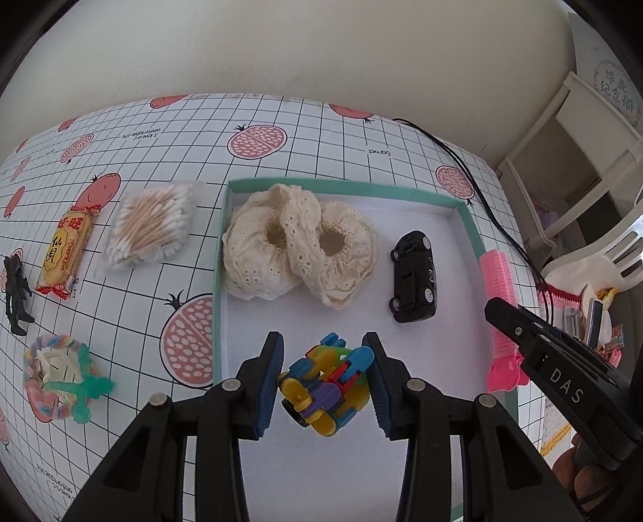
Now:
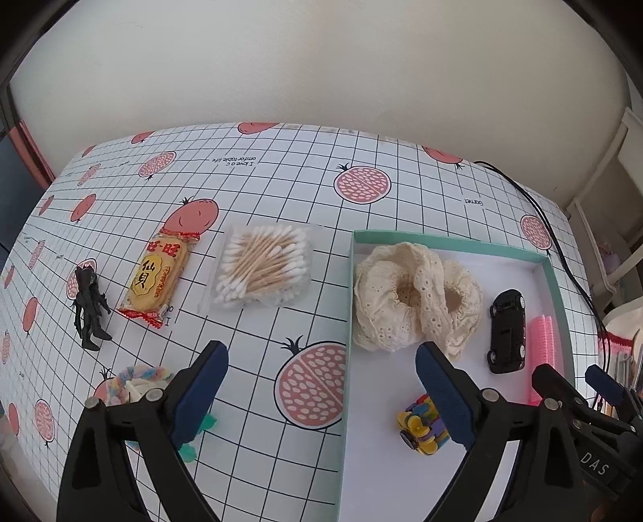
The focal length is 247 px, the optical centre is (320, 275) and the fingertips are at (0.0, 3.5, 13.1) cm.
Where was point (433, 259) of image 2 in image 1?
[302, 196]
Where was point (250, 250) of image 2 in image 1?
[136, 211]
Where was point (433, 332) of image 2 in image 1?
[303, 272]
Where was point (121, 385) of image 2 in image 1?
[33, 355]
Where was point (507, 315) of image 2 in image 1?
[410, 258]
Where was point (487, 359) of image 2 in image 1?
[390, 307]
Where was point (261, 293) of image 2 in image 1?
[144, 251]
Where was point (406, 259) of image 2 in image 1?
[281, 202]
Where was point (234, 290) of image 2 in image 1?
[120, 250]
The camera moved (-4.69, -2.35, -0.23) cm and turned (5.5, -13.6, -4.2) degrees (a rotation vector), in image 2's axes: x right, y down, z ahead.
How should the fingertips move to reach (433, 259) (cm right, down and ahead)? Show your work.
In image 1: (302, 196)
Lens distortion: too large to triangulate
Estimated depth ≈ 15.5 cm
Right of the camera ≈ 7.6 cm
Down from the camera ≈ -1.1 cm
Offset = (right, down, depth) - fingertips = (7.6, -1.1, 15.5) - (0.0, 3.5, 13.1) = (7.6, -4.6, 2.4) cm
Is that point where the fingertips would close? no
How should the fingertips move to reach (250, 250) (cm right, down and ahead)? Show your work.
In image 1: (136, 211)
Lens distortion: too large to triangulate
Estimated depth ≈ 18.5 cm
Right of the camera ≈ -5.4 cm
Down from the camera ≈ -2.0 cm
Offset = (right, down, depth) - fingertips = (-5.4, -2.0, 18.5) - (0.0, 3.5, 13.1) = (-5.4, -5.5, 5.4) cm
Is that point where the fingertips would close? no
